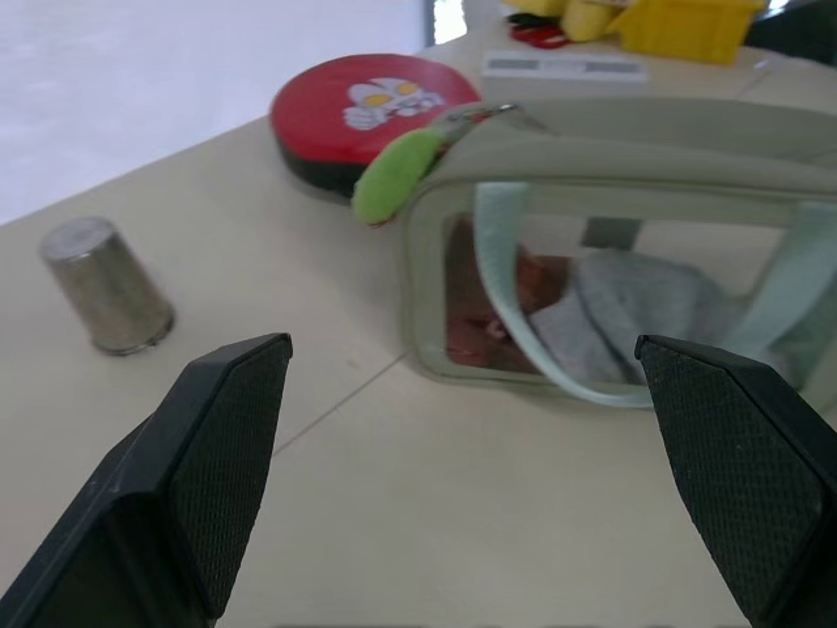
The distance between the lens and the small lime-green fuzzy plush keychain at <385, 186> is 24.6 centimetres.
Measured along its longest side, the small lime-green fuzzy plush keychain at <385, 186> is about 5.7 centimetres.
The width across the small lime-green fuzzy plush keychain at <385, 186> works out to 2.3 centimetres.
